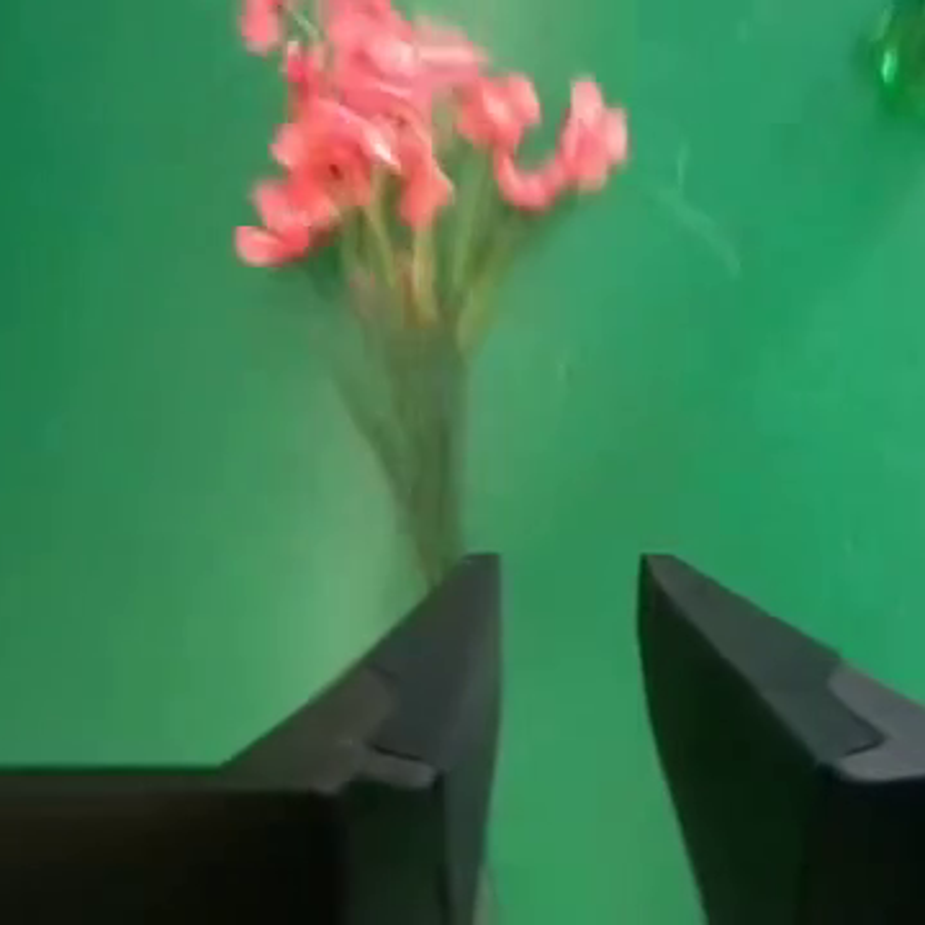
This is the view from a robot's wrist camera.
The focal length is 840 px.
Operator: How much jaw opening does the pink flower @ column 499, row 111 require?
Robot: approx. 3.4 cm
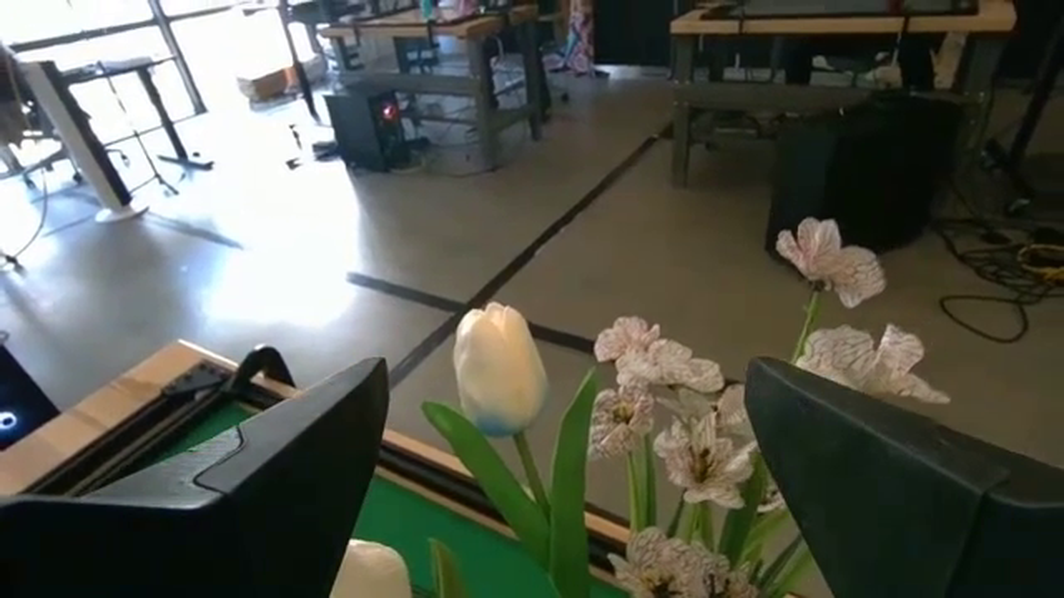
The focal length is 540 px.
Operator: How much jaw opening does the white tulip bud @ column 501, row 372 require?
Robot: approx. 3.1 cm
